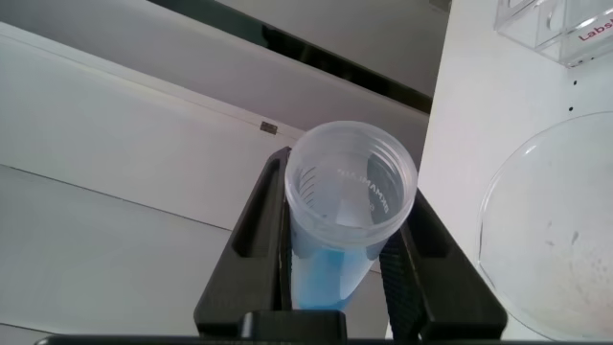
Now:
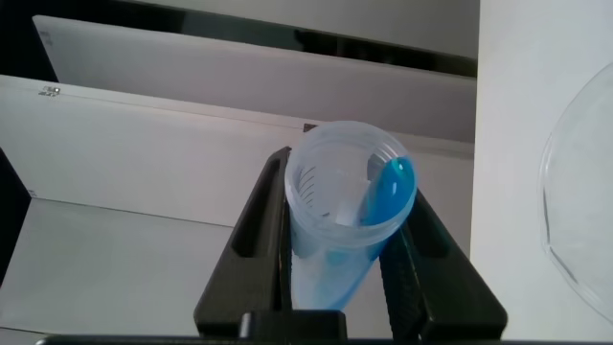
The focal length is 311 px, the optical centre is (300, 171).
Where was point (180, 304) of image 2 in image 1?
[94, 290]
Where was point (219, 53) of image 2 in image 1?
[186, 31]
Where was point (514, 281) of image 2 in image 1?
hidden
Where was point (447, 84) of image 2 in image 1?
[399, 111]
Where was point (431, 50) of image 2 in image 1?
[388, 77]
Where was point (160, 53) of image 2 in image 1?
[119, 15]
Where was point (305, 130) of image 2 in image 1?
[262, 128]
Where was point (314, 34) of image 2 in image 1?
[284, 36]
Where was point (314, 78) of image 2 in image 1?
[279, 79]
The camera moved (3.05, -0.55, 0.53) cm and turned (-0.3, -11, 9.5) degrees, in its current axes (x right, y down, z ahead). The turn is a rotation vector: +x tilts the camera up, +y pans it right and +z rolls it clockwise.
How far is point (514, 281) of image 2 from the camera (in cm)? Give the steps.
In image 1: hidden, so can't triangulate
Depth by eye ~ 24.7 cm
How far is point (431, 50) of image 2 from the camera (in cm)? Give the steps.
In image 1: (388, 77)
Lens distortion: small
With the camera's turn undone = (388, 77) rotated by (0.3, 11, -9.5) degrees = (438, 49)
Disparity in x = 438 - 431 = 7 px, too small to triangulate
Depth by eye ~ 134.4 cm
